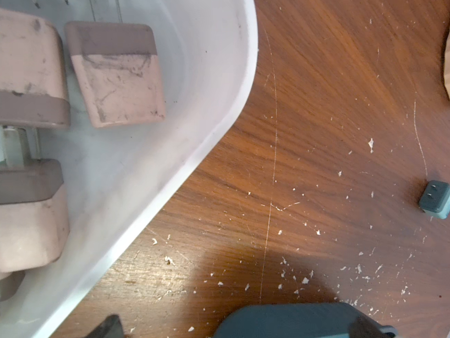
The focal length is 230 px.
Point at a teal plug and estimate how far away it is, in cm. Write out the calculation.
Pixel: (438, 198)
Endpoints: (430, 215), (445, 182)
Apparent size = √((445 - 430)² + (215 - 182)²) = 36 px
Real size ≈ 4.9 cm
Depth = focal length × real size / apparent size = 230 × 4.9 / 36 = 31.3 cm
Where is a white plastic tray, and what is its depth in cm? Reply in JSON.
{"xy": [126, 167], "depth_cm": 15.1}
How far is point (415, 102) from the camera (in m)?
0.286
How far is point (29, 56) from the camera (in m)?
0.102
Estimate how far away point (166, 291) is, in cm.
19.3
